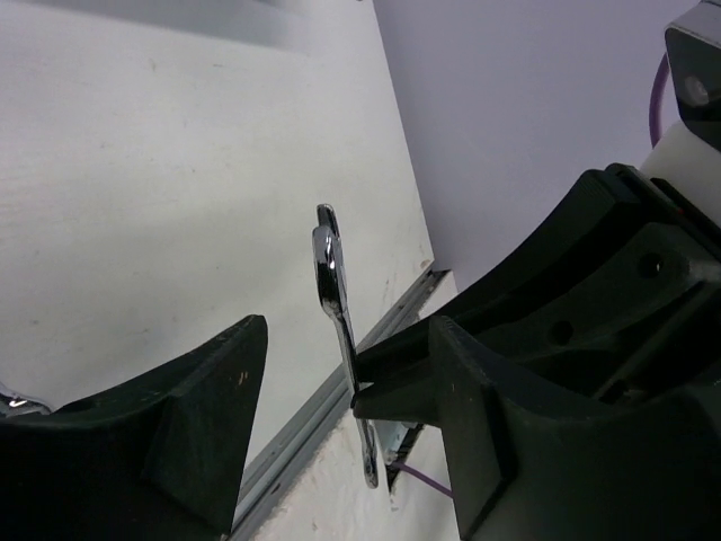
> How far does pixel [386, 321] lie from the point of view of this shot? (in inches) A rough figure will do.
Pixel [386, 321] is at a depth of 21 in.
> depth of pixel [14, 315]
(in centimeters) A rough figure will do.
The distance from the camera to pixel [14, 315] is 18 cm.
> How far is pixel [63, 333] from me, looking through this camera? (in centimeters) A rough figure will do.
From where the picture was taken, pixel [63, 333] is about 20 cm away.
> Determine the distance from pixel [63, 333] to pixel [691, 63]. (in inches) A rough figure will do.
Measured in 3D, the distance from pixel [63, 333] to pixel [691, 63] is 11 in.
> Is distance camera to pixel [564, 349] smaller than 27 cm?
yes
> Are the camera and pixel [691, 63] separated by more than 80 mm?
yes
